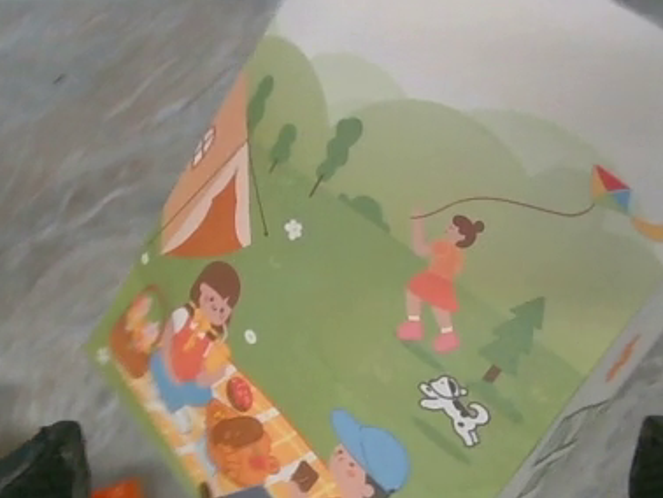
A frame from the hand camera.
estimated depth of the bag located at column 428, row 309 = 250 millimetres
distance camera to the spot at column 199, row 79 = 568 millimetres
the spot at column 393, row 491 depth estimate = 257 millimetres
